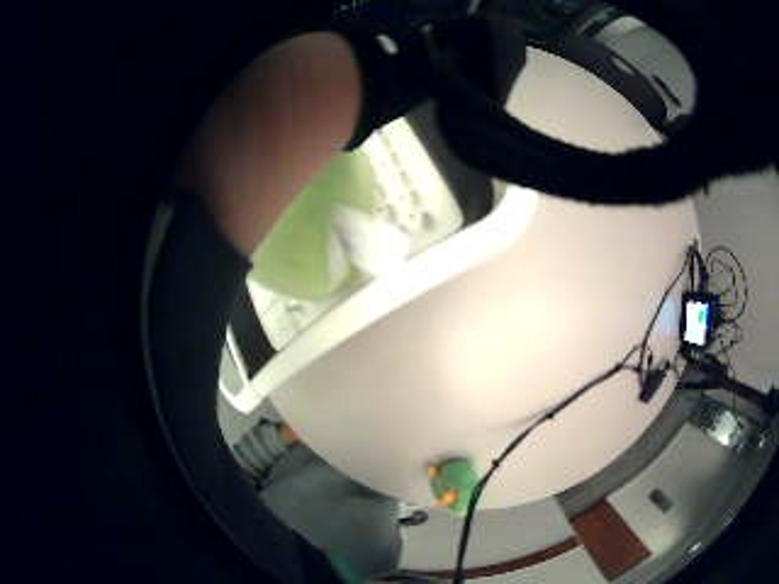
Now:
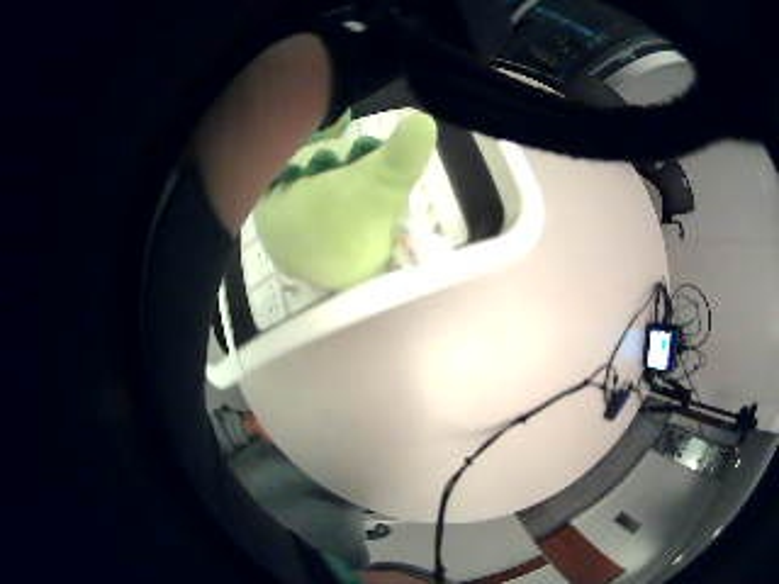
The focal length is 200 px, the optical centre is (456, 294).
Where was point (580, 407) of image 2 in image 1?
[614, 391]
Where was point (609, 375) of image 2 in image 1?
[644, 356]
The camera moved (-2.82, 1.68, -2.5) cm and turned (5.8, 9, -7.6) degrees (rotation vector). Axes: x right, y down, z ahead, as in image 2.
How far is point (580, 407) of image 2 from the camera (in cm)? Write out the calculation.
Match in image 1: (614, 391)
Lens distortion: too large to triangulate
Estimated depth ≈ 31.2 cm
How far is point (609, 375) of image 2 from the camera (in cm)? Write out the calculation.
Match in image 1: (644, 356)
Lens distortion: too large to triangulate
Estimated depth ≈ 33.5 cm
